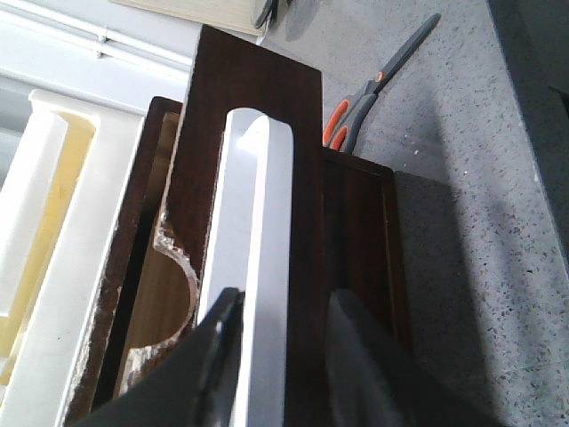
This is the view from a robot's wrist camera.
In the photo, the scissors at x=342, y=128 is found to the right of the gripper.
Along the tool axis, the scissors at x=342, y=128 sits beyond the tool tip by 38.2cm.
